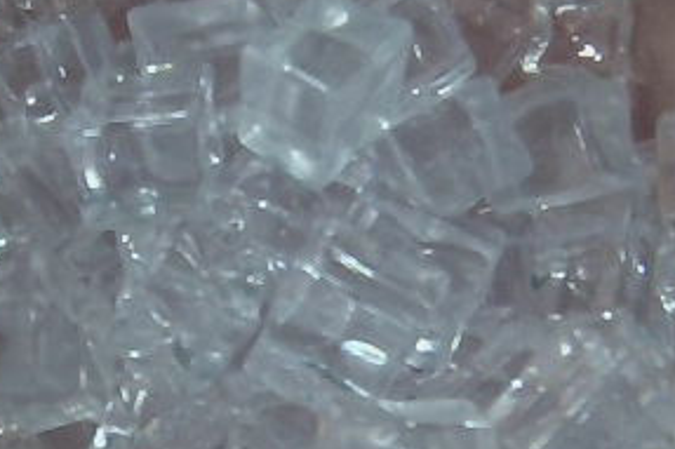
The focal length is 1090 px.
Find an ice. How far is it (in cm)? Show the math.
Pixel: (318, 81)
Opposite edges: (245, 48), (382, 116)
Span in pixels = √((382 − 245)² + (116 − 48)²) = 153 px
True span ≈ 2.8 cm
Depth = focal length × true span / span in pixels = 1090 × 2.8 / 153 = 19.9 cm
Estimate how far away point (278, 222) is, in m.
0.187
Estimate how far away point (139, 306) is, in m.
0.178
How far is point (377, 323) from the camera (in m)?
0.179
